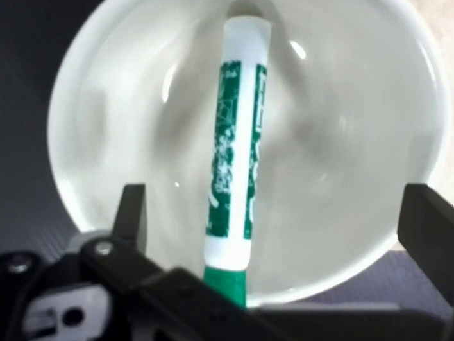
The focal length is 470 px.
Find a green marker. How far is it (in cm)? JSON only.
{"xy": [238, 140], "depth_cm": 16.3}
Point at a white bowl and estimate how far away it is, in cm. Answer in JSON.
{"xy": [358, 108], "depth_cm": 18.2}
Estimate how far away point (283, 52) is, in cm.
18.7
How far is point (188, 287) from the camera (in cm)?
9.3
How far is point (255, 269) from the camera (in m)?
0.191
